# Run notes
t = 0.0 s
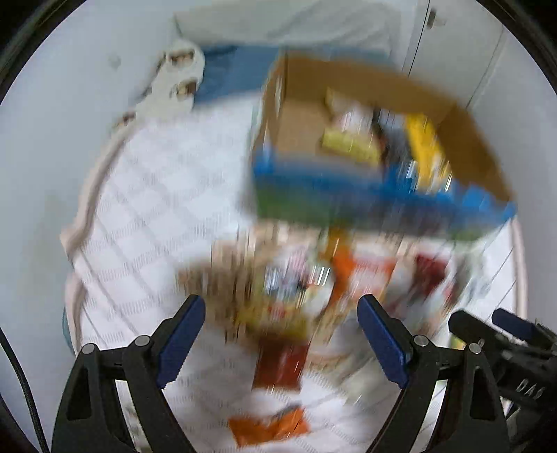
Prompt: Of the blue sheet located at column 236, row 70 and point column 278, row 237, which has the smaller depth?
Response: point column 278, row 237

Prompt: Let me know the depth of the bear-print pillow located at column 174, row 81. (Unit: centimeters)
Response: 79.5

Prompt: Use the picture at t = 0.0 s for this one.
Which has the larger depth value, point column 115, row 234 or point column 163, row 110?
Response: point column 163, row 110

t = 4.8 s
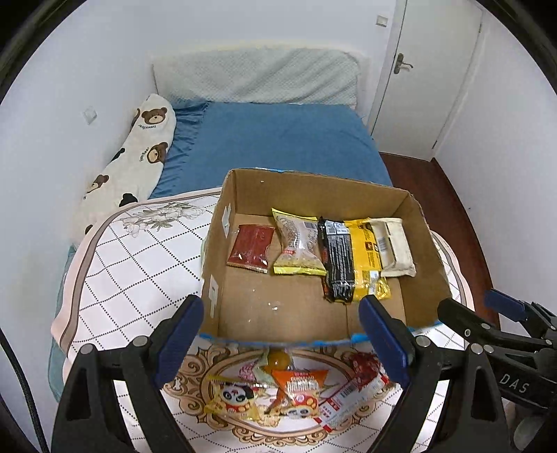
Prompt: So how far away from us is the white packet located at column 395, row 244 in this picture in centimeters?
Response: 31.4

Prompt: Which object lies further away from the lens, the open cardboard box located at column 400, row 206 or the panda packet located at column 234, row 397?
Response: open cardboard box

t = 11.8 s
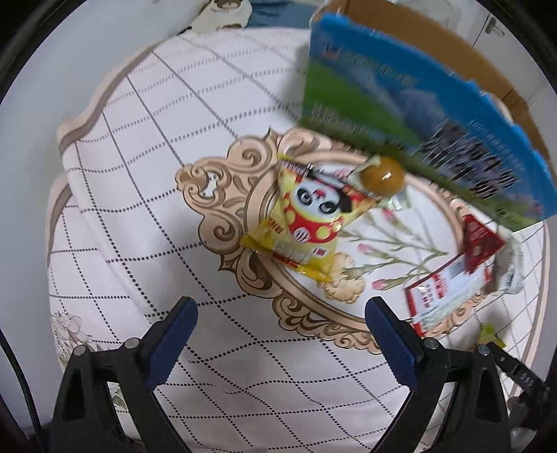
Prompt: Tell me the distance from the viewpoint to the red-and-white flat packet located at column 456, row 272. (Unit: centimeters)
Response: 16.2

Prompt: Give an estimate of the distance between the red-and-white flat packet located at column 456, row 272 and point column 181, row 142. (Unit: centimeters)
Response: 31.0

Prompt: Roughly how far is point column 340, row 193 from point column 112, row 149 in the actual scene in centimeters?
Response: 25.4

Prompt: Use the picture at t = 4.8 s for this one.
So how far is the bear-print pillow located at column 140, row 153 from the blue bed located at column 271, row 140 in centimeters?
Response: 68.5

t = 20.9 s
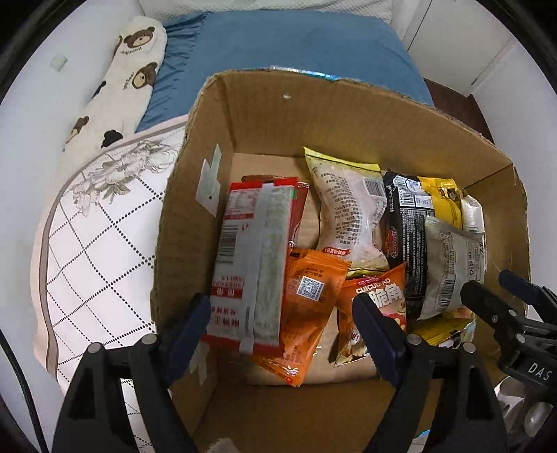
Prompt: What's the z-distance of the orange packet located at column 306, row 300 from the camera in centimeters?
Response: 14.4

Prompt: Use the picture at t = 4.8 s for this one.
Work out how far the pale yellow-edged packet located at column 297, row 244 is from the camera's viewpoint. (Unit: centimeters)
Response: 31.3

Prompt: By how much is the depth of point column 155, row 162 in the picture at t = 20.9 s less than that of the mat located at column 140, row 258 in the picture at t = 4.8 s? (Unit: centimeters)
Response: 10.8

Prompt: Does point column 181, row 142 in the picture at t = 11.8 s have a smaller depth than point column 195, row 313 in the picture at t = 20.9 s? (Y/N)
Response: N.

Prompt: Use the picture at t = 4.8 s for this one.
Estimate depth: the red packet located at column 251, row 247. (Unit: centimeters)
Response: 33.8

